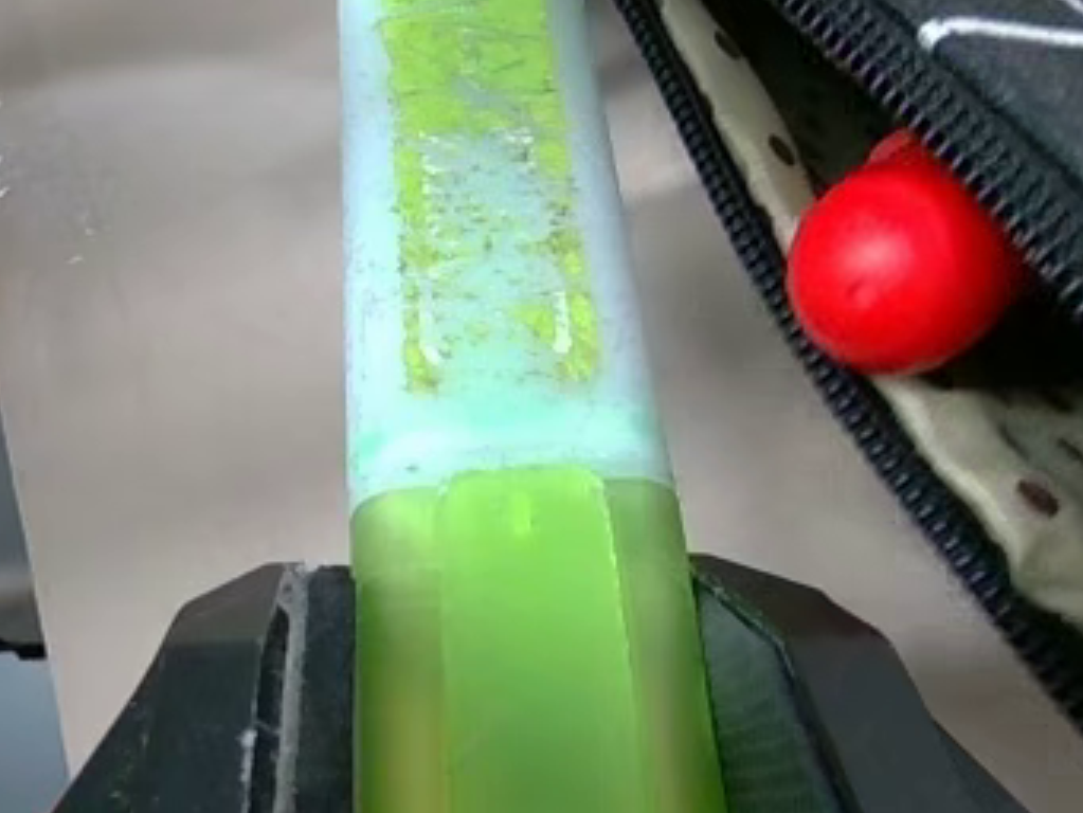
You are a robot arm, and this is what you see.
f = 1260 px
1. If the camera image is displayed rotated a half-turn, which side, right or left, would the highlighter near <512, 443> be on relative to the red marker near <906, 252>?
A) left
B) right
B
2. If someone who confuses left with right were asked to point at the object on the right here, which would they point at, the highlighter near <512, 443> or the red marker near <906, 252>?
A) the red marker
B) the highlighter
B
